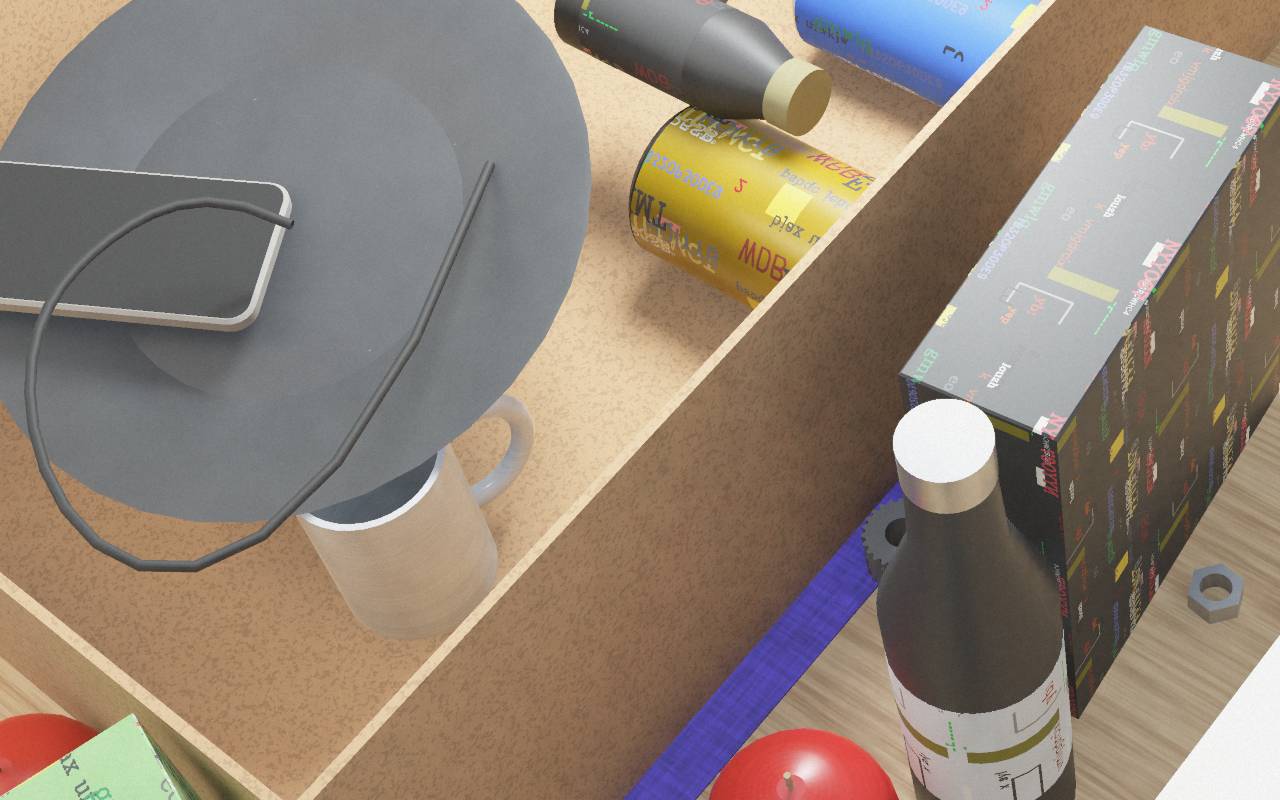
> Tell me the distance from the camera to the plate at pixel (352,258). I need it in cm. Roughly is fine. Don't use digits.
ninety-three centimetres
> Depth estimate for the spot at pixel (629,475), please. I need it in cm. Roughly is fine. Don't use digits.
seventy-seven centimetres
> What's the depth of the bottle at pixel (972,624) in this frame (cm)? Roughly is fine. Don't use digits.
seventy-one centimetres
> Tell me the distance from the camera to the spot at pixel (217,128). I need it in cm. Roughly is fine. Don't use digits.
ninety-seven centimetres
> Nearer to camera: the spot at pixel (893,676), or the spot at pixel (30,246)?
the spot at pixel (893,676)
